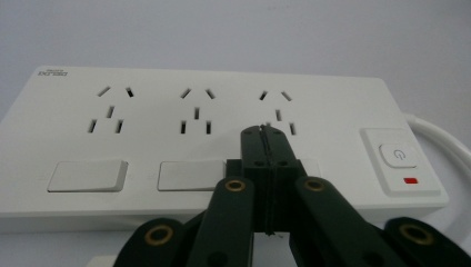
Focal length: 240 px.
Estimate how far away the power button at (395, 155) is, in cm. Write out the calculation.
Actual span ~ 1.8 cm
Endpoints: (382, 155), (416, 155)
Span in the image = 416 - 382 = 34 px
Distance = focal length * actual span / span in the image = 240 * 1.8 / 34 = 12.7 cm
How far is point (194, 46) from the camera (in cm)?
19.8
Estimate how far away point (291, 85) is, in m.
0.147
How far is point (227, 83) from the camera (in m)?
0.142
